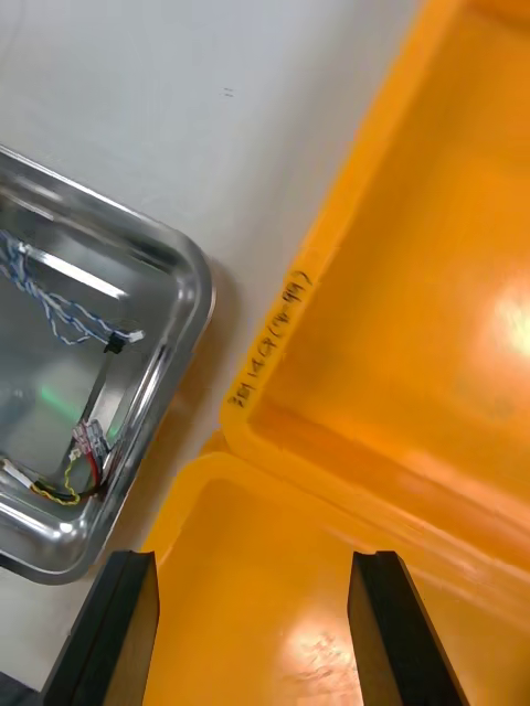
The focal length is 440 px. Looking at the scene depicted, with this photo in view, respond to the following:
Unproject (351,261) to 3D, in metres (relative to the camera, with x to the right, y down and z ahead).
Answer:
(0.061, -0.058, 0.279)

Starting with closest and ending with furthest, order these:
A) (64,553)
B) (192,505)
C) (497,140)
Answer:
(192,505) < (497,140) < (64,553)

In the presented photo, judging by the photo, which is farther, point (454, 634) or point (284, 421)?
point (454, 634)

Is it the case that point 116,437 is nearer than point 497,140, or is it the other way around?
point 497,140

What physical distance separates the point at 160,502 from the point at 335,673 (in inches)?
7.23

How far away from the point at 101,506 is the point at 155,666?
0.144 metres

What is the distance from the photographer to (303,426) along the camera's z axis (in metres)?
0.286

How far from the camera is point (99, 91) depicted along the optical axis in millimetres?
276

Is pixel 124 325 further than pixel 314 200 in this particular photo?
Yes

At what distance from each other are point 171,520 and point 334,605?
154mm

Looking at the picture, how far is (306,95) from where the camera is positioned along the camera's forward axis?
26.6 centimetres

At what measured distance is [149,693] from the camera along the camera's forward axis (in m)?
0.338

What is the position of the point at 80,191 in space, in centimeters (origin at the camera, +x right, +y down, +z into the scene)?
(-10.6, -9.7, 26.1)

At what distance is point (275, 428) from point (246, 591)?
0.145 metres

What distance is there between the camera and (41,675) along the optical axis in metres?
0.346

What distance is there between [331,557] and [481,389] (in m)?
0.156

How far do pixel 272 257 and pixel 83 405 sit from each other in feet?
0.548

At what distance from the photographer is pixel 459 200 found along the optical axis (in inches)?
10.54

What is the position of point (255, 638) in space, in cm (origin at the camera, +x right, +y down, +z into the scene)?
(0.0, 21.4, 32.3)

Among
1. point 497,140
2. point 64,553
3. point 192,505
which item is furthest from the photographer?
point 64,553

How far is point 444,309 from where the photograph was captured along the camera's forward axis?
27.8 cm

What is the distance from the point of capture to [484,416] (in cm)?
28.5

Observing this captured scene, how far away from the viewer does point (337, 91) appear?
0.264 metres
